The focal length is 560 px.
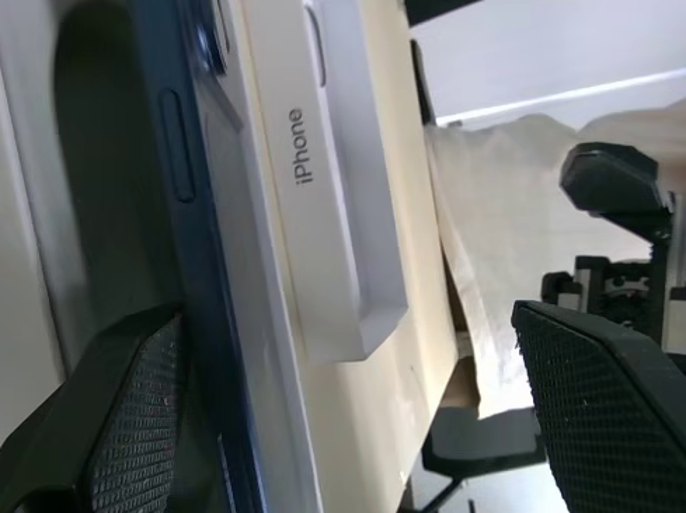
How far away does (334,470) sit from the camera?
264 mm

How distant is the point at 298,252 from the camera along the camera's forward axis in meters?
0.250

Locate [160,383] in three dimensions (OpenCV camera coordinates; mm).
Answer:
(-27, 19, 80)

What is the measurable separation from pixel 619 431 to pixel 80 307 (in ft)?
0.291

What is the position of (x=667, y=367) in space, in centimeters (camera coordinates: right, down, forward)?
(4.2, 1.4, 7.3)

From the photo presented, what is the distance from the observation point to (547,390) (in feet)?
0.307

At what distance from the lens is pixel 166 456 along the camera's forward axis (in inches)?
3.23

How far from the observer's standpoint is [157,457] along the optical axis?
0.078m

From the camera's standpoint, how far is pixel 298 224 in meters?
0.248

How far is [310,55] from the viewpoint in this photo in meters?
0.236

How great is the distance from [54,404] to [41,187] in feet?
0.152

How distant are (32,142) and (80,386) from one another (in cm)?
5.1

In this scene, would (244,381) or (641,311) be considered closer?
(244,381)

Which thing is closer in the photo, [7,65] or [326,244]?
[7,65]

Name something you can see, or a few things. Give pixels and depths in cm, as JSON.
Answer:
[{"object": "phone", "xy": [194, 213], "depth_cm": 9.0}]

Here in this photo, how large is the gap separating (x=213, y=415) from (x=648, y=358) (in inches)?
2.61

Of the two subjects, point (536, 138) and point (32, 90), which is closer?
point (32, 90)

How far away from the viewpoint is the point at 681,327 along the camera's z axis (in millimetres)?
206
